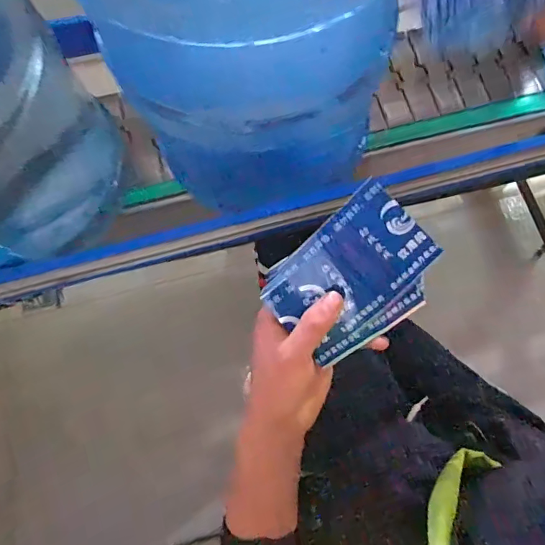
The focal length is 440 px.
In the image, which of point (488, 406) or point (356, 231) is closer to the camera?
point (356, 231)

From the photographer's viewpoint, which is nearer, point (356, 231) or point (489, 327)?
point (356, 231)

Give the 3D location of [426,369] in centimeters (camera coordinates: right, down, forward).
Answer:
(20.5, 12.7, 56.9)

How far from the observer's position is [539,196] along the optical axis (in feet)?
3.71

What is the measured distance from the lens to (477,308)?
1384mm

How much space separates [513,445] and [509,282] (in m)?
0.94

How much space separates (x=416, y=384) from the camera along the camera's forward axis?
555 millimetres

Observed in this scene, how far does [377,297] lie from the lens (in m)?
0.32

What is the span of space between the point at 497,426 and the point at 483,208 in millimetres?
961

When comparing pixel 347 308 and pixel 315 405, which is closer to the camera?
pixel 347 308

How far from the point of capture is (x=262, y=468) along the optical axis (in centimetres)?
35.2

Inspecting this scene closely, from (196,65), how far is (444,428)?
497 millimetres

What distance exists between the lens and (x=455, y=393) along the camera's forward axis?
1.808ft

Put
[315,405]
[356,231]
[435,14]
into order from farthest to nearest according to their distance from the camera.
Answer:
[315,405], [356,231], [435,14]

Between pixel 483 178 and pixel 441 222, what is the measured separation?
1057 mm

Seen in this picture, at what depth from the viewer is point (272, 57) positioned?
43.2cm

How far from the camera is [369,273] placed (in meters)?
0.31

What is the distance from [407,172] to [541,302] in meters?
1.03

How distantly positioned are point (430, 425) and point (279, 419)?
10.51 inches

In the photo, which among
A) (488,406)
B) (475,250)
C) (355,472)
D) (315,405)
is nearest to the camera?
(315,405)

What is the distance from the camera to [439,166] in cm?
43.5

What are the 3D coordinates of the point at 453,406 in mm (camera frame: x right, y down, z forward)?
(227, 166, 538)

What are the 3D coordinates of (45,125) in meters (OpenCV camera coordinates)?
(-0.256, -0.169, 0.509)
